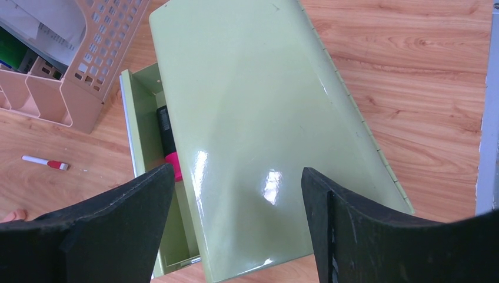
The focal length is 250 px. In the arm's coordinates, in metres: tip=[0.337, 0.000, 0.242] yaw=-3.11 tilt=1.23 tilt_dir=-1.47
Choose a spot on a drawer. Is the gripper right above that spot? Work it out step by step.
Drawer: pixel (140, 82)
Going straight down, the gripper lands at: (250, 183)
Gap right in the picture ≈ -0.158 m
Gap up in the picture ≈ 0.150 m
Picture right, in the arm's axes = (cos(yaw), sin(yaw)) = (cos(-3.11), sin(-3.11)) = (-1.000, -0.032)
Picture up, in the arm's axes = (-sin(yaw), cos(yaw)) = (0.032, -1.000)
Move = gap right * picture right + gap up * picture up = -0.158 * (-1.000, -0.032) + 0.150 * (0.032, -1.000) = (0.163, -0.145) m
Goal = tip + move = (0.337, 0.000) + (0.163, -0.145) = (0.500, -0.145) m
Length of the move = sqrt(0.163^2 + (-0.145)^2) = 0.218 m
Lined up (within 0.02 m)? 0.218 >= 0.02, so no
